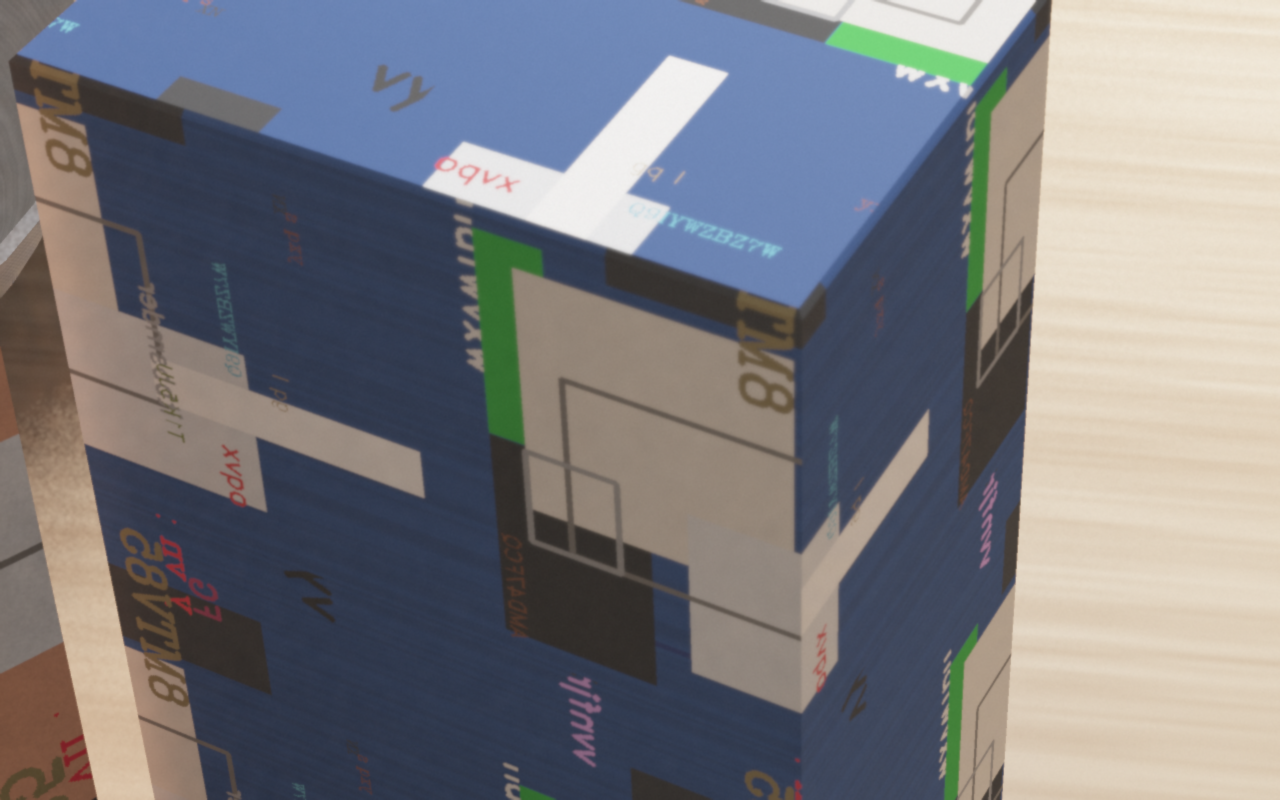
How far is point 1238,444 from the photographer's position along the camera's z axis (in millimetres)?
565

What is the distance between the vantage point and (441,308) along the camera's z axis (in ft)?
1.238

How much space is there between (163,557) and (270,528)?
0.076 feet

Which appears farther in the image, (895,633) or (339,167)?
(895,633)

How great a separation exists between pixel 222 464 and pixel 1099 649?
0.173 metres

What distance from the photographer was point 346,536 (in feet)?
1.357

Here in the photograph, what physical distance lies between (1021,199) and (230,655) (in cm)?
12.3

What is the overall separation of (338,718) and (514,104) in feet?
0.334

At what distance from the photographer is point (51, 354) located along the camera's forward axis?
1.942ft

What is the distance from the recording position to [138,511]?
433 mm

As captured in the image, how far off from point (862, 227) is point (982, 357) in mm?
57

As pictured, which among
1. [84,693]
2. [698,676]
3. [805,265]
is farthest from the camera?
[84,693]

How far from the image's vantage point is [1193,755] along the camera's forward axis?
0.513m

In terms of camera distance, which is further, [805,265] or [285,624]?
[285,624]

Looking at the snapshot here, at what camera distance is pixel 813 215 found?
0.361 meters

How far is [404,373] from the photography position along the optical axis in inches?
15.27

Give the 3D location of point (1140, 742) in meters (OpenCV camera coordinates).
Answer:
(0.078, 0.053, 0.515)

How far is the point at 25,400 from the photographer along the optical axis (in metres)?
0.583

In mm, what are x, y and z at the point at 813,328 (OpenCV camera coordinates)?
(19, -8, 353)

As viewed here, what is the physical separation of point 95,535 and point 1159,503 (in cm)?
17.9

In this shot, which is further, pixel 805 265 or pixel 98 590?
pixel 98 590

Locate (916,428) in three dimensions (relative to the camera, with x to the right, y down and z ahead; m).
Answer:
(0.033, 0.003, 0.396)

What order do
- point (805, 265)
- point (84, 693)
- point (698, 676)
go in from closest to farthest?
point (805, 265) → point (698, 676) → point (84, 693)
